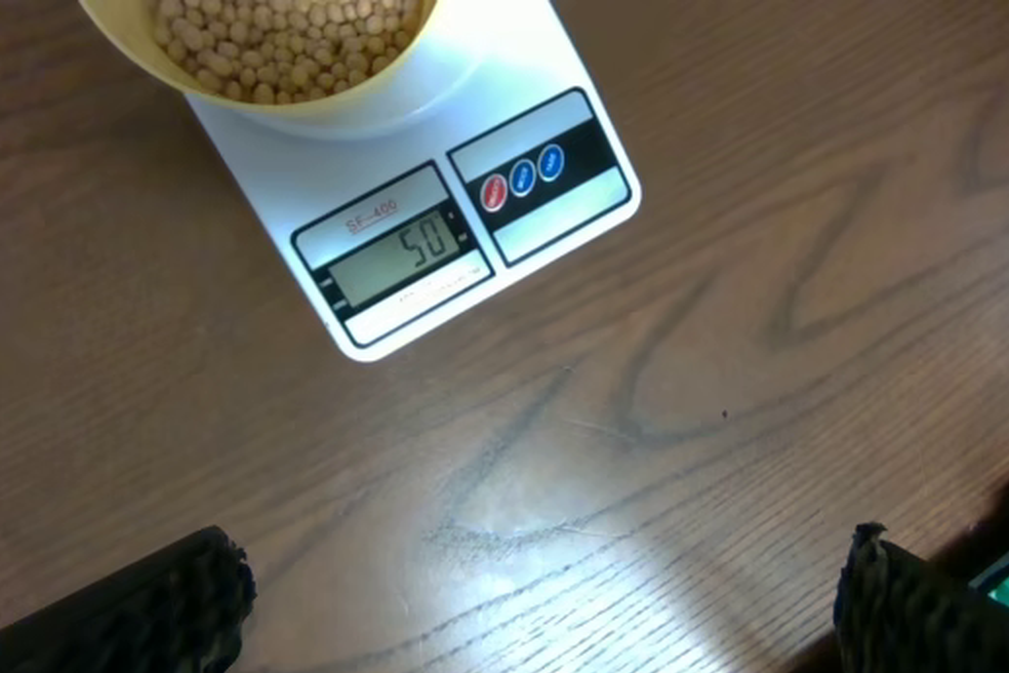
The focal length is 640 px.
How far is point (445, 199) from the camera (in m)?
0.269
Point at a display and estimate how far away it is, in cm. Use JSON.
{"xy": [408, 252], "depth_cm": 26.9}
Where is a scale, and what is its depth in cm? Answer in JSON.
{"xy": [416, 215], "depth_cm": 26.7}
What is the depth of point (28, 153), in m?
0.256
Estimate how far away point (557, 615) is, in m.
0.304
